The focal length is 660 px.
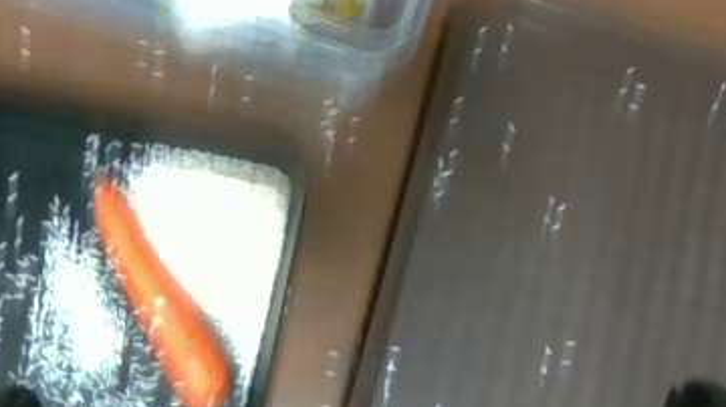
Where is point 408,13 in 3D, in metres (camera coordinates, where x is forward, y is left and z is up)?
(0.342, -0.024, 0.100)

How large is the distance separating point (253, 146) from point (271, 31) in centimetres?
9.7

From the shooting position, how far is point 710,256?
431 millimetres

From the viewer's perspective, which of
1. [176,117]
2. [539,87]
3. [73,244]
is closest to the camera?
[73,244]

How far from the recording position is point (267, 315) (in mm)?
383

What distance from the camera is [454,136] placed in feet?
1.399

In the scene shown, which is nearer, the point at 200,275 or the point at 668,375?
the point at 200,275

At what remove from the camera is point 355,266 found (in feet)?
1.320

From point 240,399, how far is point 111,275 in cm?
10.3

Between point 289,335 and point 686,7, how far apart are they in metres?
0.368

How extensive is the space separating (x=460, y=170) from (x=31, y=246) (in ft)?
0.860

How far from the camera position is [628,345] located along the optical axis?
1.351ft

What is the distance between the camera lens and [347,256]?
1.322 feet

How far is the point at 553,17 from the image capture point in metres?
0.454

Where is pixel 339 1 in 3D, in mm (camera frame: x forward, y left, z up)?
(378, 14, 118)

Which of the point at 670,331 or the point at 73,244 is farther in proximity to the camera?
the point at 670,331

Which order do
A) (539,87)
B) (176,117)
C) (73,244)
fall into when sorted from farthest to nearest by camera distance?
(539,87) > (176,117) > (73,244)

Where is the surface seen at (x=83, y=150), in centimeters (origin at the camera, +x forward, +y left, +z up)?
(39.0, 16.8, 3.2)

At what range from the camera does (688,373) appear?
41.3 cm

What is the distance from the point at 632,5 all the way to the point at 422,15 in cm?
21.3

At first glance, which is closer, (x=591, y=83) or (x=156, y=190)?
(x=156, y=190)

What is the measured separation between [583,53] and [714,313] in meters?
0.192

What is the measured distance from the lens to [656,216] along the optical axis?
1.420ft
